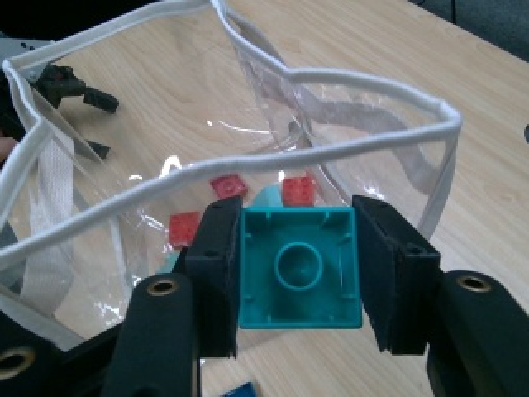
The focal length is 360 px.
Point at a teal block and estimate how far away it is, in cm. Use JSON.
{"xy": [300, 283], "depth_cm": 9.2}
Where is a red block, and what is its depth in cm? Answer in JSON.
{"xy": [298, 186], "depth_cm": 36.2}
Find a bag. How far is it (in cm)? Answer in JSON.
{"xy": [232, 118], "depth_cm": 44.4}
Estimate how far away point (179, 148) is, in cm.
43.1
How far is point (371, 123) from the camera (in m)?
0.235
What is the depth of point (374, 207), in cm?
9.3
